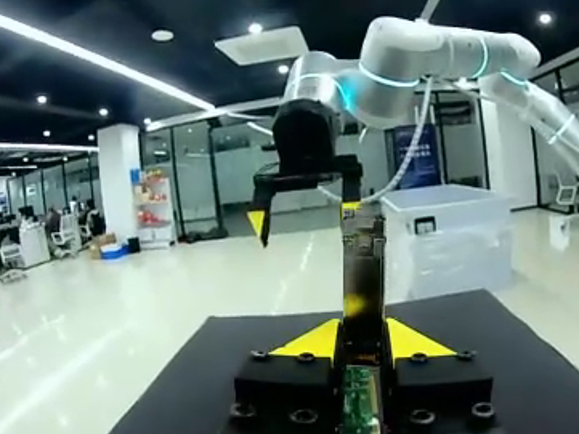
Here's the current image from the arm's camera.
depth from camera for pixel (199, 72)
approximately 4.29 m

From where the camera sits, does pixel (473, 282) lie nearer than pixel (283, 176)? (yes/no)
no

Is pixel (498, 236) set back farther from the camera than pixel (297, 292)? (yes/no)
no

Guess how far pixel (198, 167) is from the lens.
approximately 6.35 m

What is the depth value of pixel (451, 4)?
approximately 2.63 m

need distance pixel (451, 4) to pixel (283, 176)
approximately 3.44 m

